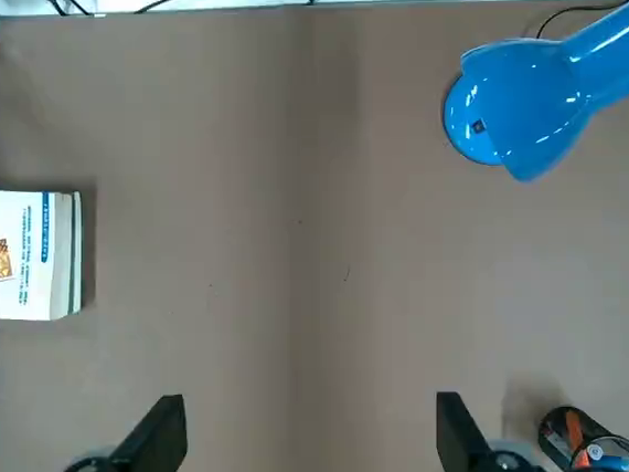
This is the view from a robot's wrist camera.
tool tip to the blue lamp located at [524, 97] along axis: 5.6 in
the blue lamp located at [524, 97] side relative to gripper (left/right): Right
